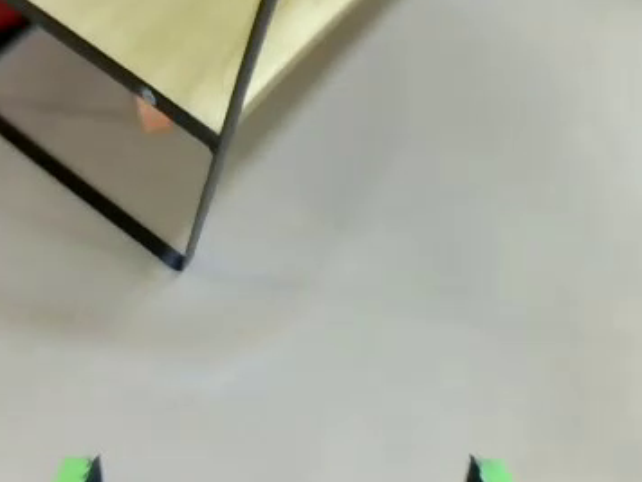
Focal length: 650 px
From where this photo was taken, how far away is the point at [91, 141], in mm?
Around 421 millimetres

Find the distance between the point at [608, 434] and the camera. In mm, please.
Around 456 millimetres

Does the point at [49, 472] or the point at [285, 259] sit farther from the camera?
The point at [285, 259]

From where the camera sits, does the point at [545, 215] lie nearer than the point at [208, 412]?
Nope

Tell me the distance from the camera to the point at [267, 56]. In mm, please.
Around 287 millimetres

